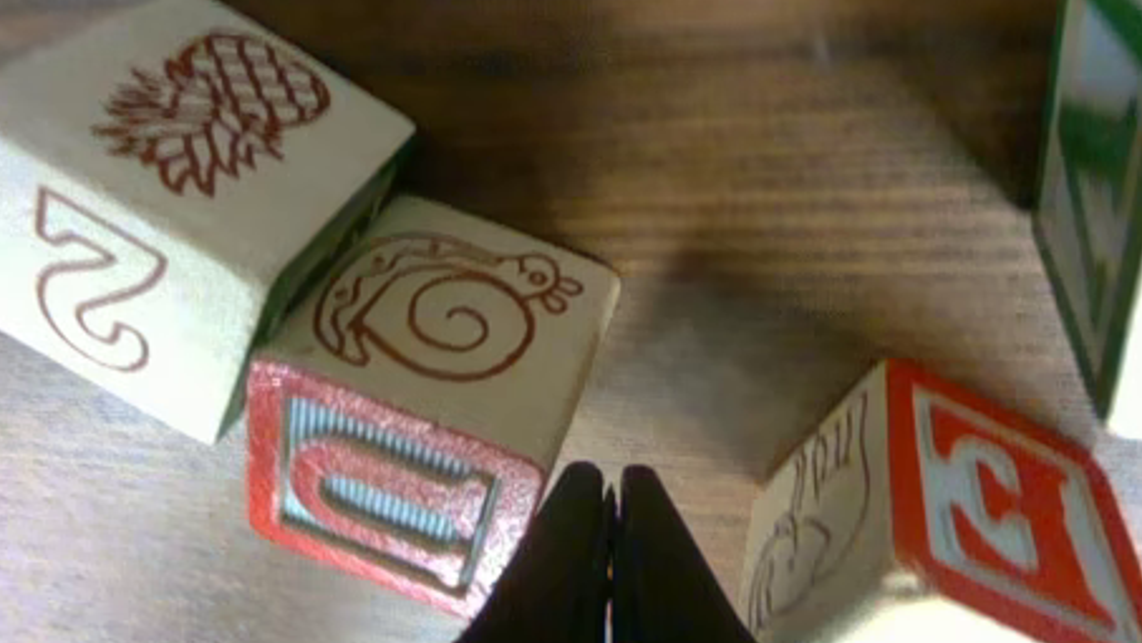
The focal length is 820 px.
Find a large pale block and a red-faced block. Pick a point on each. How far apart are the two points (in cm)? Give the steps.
Large pale block: pixel (172, 157), depth ≈ 7.7 cm
Red-faced block: pixel (419, 371), depth ≈ 8.0 cm
Gap in the image plane ≈ 3.1 cm
Depth gap = 8.0 - 7.7 = 0.3 cm
Distance = √(gap in the image plane² + depth gap²) = √(3.1² + 0.3²) = 3.1 cm
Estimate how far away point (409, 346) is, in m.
0.082
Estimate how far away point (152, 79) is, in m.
0.081
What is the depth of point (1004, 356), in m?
0.091
